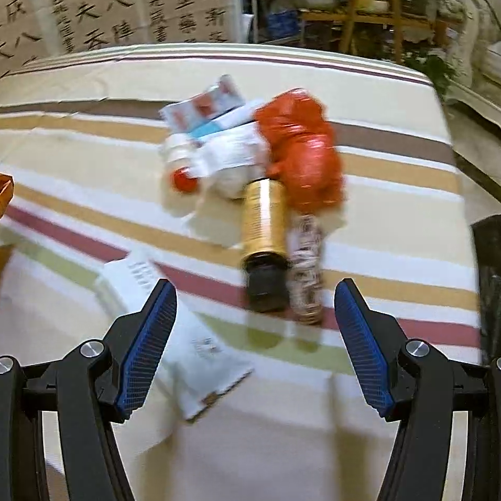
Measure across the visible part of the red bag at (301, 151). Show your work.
Physical size ~ 3.9 cm
Endpoints: (271, 158), (333, 144)
Apparent size = sqrt((333 - 271)**2 + (158 - 144)**2) = 64 px
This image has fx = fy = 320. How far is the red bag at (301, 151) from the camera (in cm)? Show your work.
Distance = focal length * physical size / apparent size = 320 * 3.9 / 64 = 19.5 cm
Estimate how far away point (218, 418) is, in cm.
11.4
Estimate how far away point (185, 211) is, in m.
0.197
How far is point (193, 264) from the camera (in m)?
0.170
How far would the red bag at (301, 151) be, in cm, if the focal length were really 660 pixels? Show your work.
Distance = focal length * physical size / apparent size = 660 * 3.9 / 64 = 40.2 cm
